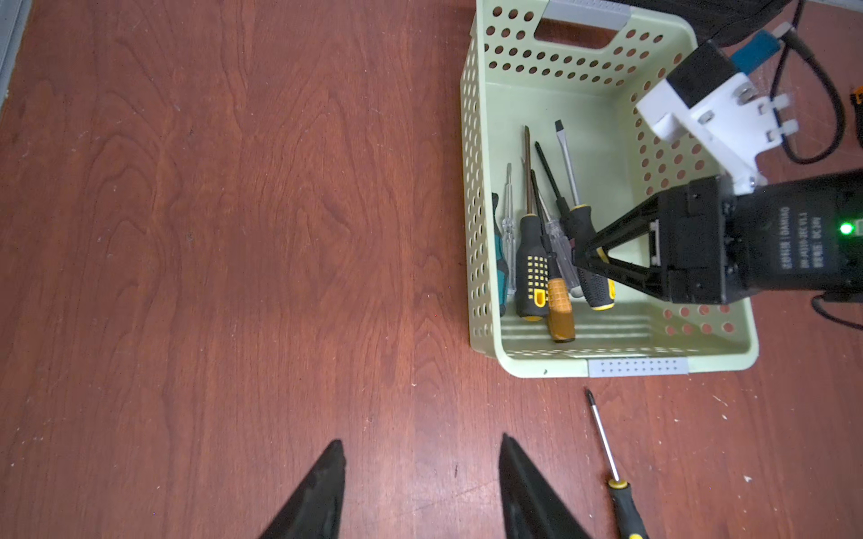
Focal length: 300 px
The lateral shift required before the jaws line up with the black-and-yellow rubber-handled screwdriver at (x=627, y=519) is 16.8 centimetres right.
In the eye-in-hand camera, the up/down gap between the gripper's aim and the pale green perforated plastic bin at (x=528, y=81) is 11.4 centimetres up.
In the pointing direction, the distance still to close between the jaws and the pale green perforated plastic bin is 32.0 centimetres.
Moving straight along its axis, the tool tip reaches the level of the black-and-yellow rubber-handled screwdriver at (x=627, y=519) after 7.5 centimetres.
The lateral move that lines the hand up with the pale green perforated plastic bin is 11.1 centimetres right.
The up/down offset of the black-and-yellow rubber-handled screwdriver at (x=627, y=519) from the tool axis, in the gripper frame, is 19.8 centimetres down.
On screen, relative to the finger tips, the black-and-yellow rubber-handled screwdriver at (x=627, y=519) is lower.
